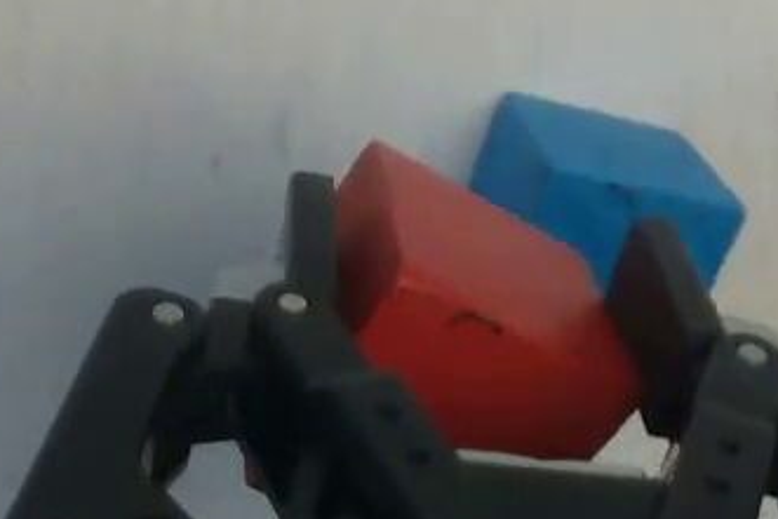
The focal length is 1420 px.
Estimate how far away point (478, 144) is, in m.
0.362
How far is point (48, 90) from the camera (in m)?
0.344
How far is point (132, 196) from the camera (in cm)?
36.1
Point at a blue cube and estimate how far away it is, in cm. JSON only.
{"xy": [577, 172], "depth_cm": 31.5}
